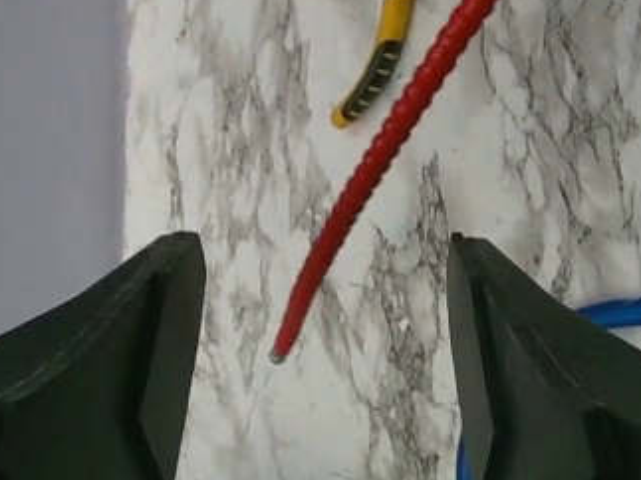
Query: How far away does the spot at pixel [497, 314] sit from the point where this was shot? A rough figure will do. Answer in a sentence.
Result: Along the camera's viewing axis, the spot at pixel [497, 314] is 10 centimetres out.
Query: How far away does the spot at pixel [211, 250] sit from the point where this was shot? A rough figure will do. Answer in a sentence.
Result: Along the camera's viewing axis, the spot at pixel [211, 250] is 55 centimetres out.
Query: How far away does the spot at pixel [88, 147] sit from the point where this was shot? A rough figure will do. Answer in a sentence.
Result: Along the camera's viewing axis, the spot at pixel [88, 147] is 63 centimetres out.
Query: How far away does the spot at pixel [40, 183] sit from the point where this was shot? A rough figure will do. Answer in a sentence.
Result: Along the camera's viewing axis, the spot at pixel [40, 183] is 61 centimetres out.
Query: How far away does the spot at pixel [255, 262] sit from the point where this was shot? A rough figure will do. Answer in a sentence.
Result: Along the camera's viewing axis, the spot at pixel [255, 262] is 51 centimetres out.
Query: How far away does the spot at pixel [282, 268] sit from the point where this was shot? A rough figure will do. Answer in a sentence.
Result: Along the camera's viewing axis, the spot at pixel [282, 268] is 49 centimetres out.
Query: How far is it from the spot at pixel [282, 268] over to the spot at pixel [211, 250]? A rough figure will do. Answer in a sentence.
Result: The distance from the spot at pixel [282, 268] to the spot at pixel [211, 250] is 8 centimetres.
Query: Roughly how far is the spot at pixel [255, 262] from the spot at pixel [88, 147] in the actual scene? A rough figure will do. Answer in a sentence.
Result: The spot at pixel [255, 262] and the spot at pixel [88, 147] are 21 centimetres apart.
